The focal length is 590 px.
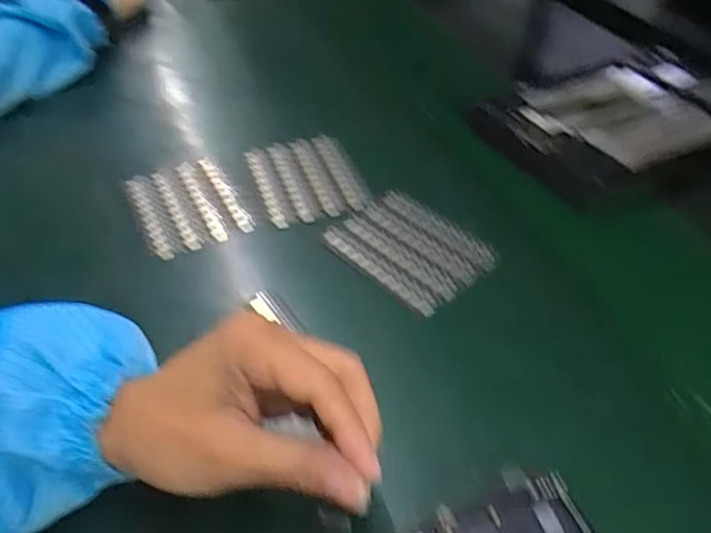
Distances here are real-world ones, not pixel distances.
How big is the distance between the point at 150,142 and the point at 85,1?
0.242 metres

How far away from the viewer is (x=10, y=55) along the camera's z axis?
554 mm

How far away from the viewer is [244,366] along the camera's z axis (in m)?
0.236

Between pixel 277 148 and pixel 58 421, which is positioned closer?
pixel 58 421

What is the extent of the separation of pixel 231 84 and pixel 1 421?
0.733 metres

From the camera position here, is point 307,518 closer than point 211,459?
No

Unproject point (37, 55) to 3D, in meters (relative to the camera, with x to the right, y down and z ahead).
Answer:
(-0.308, -0.204, 0.574)

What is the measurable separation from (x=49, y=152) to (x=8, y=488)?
15.32 inches

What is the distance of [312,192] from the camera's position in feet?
1.528

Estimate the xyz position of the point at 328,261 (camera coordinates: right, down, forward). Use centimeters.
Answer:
(-1.8, -0.3, 41.1)

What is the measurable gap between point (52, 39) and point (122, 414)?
1.645ft

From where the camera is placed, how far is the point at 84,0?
644mm

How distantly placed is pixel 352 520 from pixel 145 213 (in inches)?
10.87

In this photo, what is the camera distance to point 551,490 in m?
0.264

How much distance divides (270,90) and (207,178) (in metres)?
0.448

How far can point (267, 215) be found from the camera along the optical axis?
17.67 inches

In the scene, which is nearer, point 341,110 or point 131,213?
point 131,213

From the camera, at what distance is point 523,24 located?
96.6 cm

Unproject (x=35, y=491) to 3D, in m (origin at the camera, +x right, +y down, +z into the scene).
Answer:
(-0.135, 0.095, 0.249)

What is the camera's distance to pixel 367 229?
0.432m

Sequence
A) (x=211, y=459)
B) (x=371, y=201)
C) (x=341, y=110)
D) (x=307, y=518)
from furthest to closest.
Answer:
(x=341, y=110) → (x=371, y=201) → (x=307, y=518) → (x=211, y=459)

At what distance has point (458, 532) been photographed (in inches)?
9.87

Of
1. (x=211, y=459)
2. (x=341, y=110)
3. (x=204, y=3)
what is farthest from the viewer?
(x=341, y=110)
